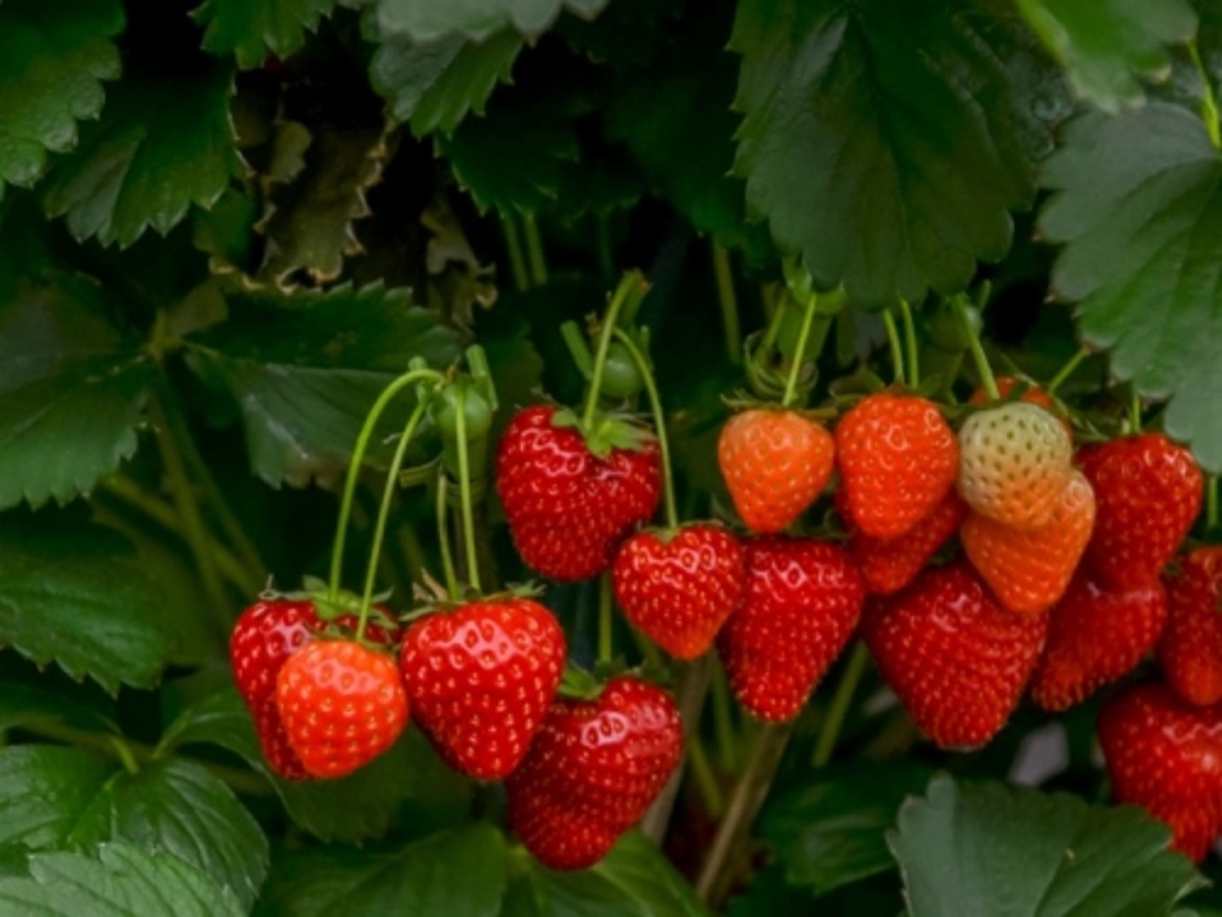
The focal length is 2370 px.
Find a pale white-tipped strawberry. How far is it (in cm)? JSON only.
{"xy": [1013, 463], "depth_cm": 45.8}
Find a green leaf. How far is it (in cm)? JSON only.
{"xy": [316, 370], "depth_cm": 52.0}
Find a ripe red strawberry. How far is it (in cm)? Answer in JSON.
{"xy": [595, 771], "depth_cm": 47.9}
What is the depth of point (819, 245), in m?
0.448
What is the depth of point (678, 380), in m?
0.570
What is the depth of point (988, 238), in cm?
44.6
